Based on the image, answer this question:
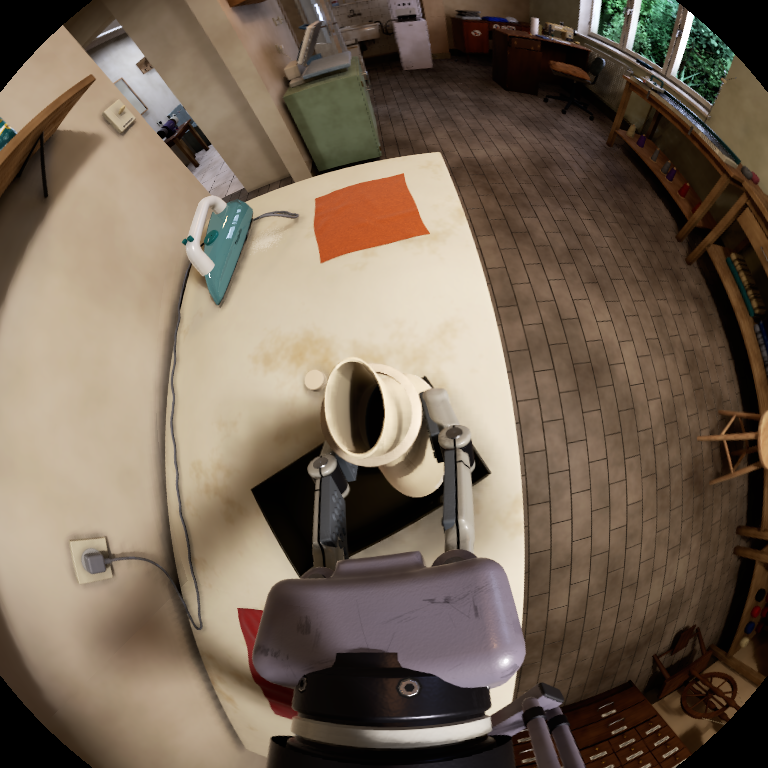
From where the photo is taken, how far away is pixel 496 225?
1.426m

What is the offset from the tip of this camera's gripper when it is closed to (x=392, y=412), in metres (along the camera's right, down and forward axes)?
(-0.001, -0.013, -0.043)

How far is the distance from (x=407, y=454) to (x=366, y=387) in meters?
0.032

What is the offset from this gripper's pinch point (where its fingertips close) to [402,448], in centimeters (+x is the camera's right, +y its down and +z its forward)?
(0.3, -0.1, -4.0)

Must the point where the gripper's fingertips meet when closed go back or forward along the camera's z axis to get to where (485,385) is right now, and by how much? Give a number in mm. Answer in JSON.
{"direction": "forward", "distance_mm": 290}

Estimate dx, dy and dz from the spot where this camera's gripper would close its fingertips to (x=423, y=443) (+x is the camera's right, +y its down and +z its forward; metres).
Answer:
(0.015, 0.007, 0.005)

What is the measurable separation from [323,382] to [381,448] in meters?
0.388

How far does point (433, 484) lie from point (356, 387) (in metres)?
0.116

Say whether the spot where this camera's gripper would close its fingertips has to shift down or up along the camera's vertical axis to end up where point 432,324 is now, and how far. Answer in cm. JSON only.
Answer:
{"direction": "up", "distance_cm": 11.7}

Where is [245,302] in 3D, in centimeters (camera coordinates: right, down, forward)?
(-29.0, -17.1, 54.6)

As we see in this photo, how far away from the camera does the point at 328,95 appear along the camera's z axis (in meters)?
1.131

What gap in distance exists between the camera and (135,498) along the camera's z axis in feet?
1.361

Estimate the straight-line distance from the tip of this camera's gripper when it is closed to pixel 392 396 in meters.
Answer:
0.037

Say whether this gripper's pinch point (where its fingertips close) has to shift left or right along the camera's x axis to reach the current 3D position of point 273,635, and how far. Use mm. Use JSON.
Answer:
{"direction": "left", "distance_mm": 25}

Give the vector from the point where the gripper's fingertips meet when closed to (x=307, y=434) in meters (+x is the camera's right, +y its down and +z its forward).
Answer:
(-0.126, 0.060, 0.325)

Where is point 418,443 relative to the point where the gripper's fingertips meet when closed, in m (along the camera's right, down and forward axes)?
(0.012, 0.005, -0.003)

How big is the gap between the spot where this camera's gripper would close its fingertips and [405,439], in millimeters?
40

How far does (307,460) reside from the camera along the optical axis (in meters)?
0.396

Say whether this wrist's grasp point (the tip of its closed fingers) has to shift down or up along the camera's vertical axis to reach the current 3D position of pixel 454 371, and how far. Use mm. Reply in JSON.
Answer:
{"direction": "up", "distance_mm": 40}

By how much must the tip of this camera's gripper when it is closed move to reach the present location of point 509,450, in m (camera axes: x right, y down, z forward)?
(0.180, 0.076, 0.261)
